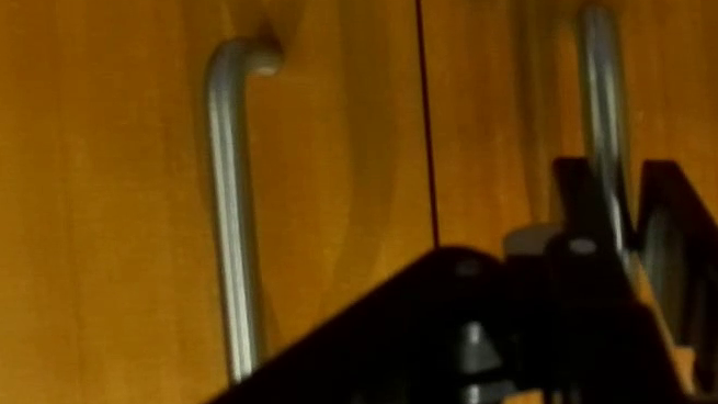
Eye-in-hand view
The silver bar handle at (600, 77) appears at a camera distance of 6.6 inches.
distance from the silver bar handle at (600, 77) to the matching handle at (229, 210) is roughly 3.6 inches
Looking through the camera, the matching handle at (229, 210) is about 7.7 inches away.
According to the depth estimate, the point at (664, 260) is 5.7 inches from the camera.
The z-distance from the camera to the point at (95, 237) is 9.5 inches.
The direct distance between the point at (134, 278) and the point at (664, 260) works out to 6.0 inches.
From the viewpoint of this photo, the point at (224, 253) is 7.7 inches away.
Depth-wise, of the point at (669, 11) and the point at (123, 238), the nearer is the point at (669, 11).
